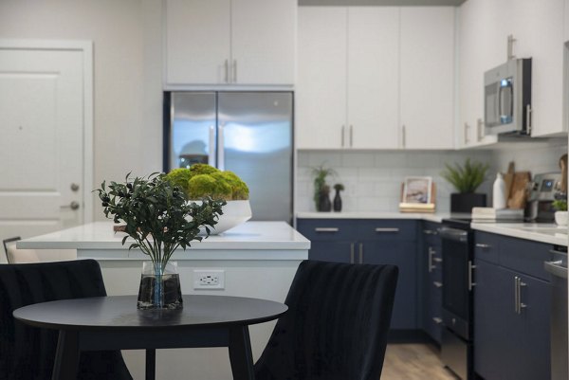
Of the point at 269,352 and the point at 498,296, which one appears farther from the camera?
the point at 498,296

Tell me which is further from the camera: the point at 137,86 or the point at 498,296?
the point at 137,86

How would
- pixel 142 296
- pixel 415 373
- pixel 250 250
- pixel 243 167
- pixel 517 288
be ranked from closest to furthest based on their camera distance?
pixel 142 296 < pixel 250 250 < pixel 517 288 < pixel 415 373 < pixel 243 167

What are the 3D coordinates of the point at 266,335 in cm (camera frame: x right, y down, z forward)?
(-6, 54, 292)

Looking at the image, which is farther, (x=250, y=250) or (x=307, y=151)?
(x=307, y=151)

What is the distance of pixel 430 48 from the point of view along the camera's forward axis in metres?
5.82

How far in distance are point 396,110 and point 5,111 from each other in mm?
2880

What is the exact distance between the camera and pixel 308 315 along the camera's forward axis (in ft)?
8.20

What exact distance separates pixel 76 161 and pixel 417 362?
2.86 metres

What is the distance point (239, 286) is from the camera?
2.91 m

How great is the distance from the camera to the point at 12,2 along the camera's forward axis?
589 cm

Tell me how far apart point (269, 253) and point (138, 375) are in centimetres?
65

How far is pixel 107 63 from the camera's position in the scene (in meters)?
5.94

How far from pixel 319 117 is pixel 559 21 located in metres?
2.19

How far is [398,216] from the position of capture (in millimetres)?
5559

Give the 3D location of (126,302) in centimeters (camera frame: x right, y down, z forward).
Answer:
(-44, 32, 223)

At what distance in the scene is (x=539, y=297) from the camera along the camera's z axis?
3342 mm

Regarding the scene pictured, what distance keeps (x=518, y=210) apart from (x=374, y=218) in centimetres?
123

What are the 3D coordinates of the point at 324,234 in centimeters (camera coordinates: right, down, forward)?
(28, 31, 554)

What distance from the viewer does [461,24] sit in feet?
18.7

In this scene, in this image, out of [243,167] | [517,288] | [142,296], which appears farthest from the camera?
[243,167]

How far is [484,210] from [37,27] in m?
3.53

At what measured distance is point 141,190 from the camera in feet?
6.83
